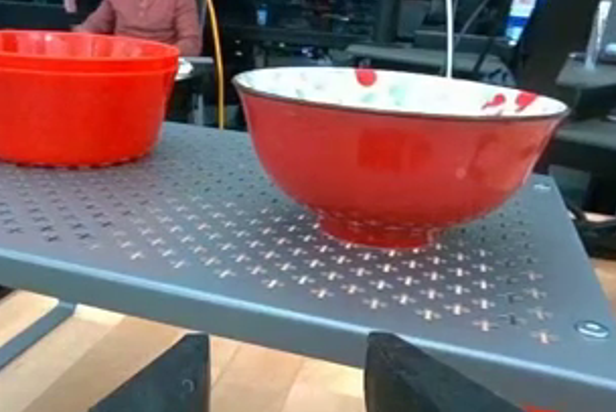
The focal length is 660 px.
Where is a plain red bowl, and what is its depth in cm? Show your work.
Position in the image: (57, 120)
Opposite edges: (53, 166), (57, 75)
Span in the image = √((57 − 53)² + (166 − 75)²) = 91 px
Real span ≈ 4.4 cm
Depth = focal length × real span / span in the image = 660 × 4.4 / 91 = 31.9 cm
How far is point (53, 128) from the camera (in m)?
0.312
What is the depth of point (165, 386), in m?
0.083
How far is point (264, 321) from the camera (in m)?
0.195
